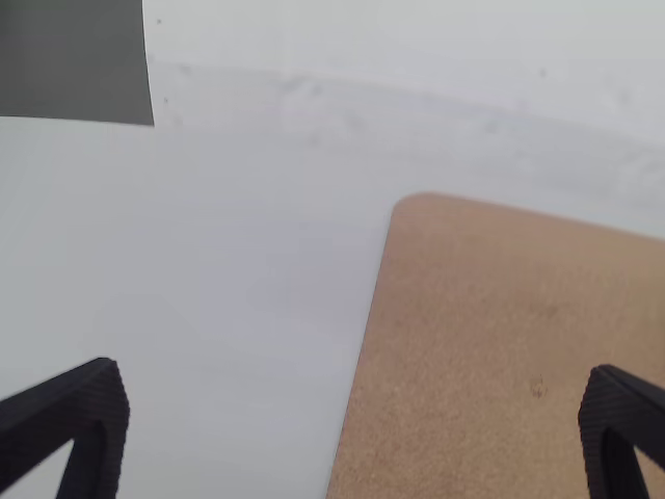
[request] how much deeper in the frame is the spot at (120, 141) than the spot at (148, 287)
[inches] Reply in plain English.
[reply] Subtracting the depth of the spot at (148, 287) from that of the spot at (120, 141) gives 5.3 inches.
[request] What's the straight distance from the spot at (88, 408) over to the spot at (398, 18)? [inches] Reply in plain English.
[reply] Measured in 3D, the distance from the spot at (88, 408) to the spot at (398, 18) is 21.9 inches.
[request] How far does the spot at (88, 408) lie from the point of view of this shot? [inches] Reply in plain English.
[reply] From the lens, the spot at (88, 408) is about 3.2 inches away.
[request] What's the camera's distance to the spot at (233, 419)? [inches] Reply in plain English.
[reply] The spot at (233, 419) is at a depth of 13.2 inches.
